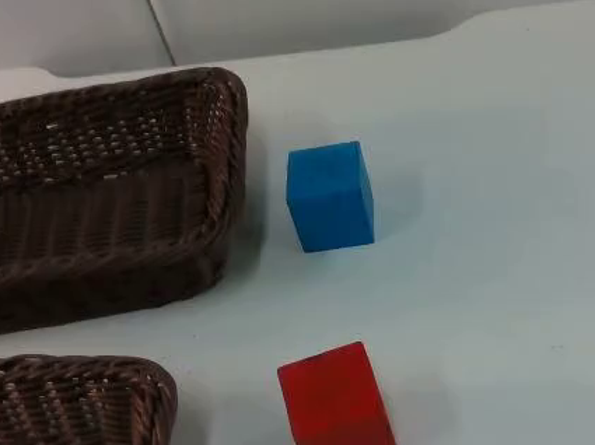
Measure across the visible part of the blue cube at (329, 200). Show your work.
Actual size ~ 6.7 cm
Opposite edges: (321, 147), (337, 248)
Size in the image = sqrt((337 - 321)**2 + (248 - 147)**2) = 102 px
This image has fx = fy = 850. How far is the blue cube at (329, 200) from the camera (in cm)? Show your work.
Distance = focal length * actual size / size in the image = 850 * 6.7 / 102 = 55.8 cm
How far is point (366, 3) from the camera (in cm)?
74.7
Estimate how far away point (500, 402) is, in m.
0.475
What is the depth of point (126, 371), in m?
0.446
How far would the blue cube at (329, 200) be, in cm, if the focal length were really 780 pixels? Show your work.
Distance = focal length * actual size / size in the image = 780 * 6.7 / 102 = 51.2 cm
